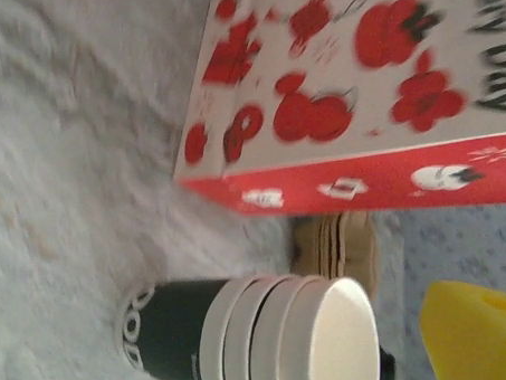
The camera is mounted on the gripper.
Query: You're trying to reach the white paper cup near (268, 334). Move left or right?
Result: Right
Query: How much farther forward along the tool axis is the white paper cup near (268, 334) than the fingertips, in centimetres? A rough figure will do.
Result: Approximately 9 centimetres
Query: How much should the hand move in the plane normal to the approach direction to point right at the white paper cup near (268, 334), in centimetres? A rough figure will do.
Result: Right: 4 centimetres, down: 11 centimetres
